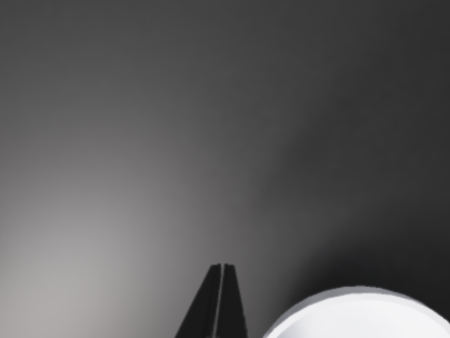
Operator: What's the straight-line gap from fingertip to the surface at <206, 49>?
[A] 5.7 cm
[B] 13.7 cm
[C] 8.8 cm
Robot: C
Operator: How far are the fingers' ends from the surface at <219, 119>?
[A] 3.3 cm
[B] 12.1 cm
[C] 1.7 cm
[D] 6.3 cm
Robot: D
